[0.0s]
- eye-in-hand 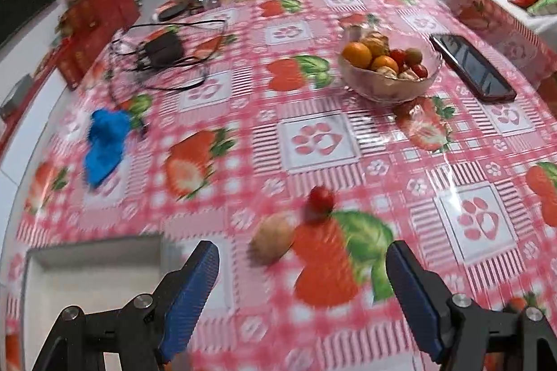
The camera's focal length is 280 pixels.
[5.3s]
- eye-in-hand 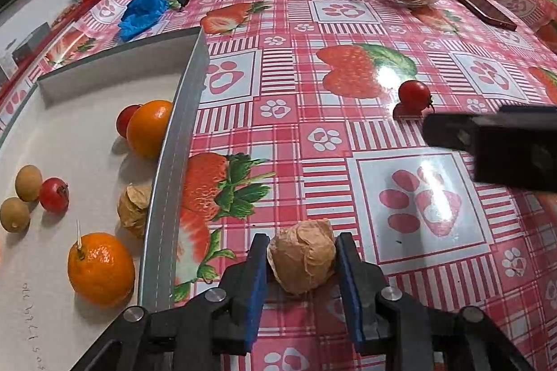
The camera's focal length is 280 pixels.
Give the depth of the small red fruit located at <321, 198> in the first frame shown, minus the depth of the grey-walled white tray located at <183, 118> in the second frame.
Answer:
2.8 in
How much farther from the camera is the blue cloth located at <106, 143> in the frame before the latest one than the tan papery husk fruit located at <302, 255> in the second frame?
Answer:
7.4 in
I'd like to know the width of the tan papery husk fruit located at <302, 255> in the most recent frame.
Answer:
About 1.1 in
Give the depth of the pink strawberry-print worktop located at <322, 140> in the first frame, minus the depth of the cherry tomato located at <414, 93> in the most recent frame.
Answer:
4.2 in
